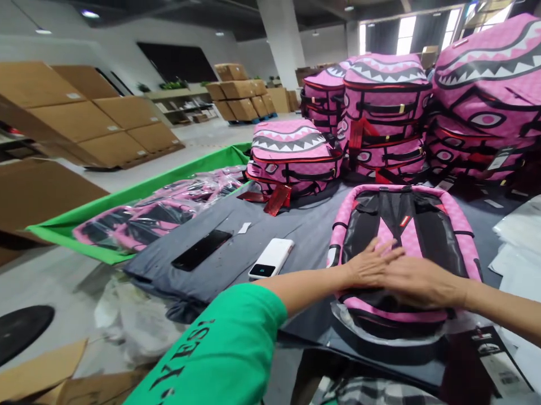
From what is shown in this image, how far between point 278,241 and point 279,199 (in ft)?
0.73

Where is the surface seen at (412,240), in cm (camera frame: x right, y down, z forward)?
(32.7, 12.4, 33.4)

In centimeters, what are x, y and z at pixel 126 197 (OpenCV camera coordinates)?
(-100.9, -4.6, 188.0)

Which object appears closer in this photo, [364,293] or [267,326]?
[267,326]

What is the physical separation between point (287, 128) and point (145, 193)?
1539 millimetres

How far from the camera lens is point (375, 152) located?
1.959ft

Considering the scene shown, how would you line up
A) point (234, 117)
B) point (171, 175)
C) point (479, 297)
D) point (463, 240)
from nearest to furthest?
1. point (479, 297)
2. point (463, 240)
3. point (171, 175)
4. point (234, 117)

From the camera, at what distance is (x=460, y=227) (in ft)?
0.97

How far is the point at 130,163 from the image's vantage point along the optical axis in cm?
471.0

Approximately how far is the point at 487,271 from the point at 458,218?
183mm

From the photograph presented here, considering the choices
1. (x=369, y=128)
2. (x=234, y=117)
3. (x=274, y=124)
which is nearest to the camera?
(x=369, y=128)

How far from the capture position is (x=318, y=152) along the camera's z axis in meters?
0.73

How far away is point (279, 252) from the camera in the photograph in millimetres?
521

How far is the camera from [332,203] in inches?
25.76

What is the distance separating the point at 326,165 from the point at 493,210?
0.63 m

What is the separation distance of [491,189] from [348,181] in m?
0.57

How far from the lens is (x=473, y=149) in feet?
1.32

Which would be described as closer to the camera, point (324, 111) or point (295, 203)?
point (295, 203)

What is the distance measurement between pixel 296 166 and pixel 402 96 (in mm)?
453

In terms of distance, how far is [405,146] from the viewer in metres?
0.54

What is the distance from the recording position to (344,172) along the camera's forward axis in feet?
2.69

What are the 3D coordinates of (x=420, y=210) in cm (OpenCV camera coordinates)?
(41.2, 2.9, 39.0)

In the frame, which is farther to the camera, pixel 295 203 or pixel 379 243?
pixel 295 203
